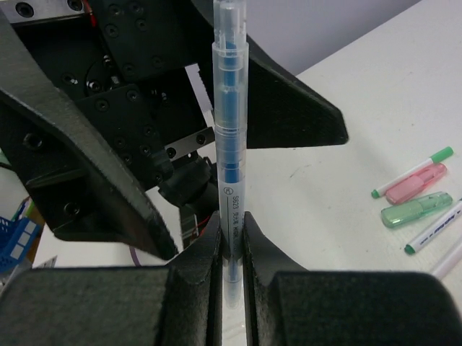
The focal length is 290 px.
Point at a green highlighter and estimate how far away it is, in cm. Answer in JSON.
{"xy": [397, 215], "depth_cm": 37.5}
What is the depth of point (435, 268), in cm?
32.7
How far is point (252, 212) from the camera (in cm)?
51.0
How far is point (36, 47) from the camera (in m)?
0.126
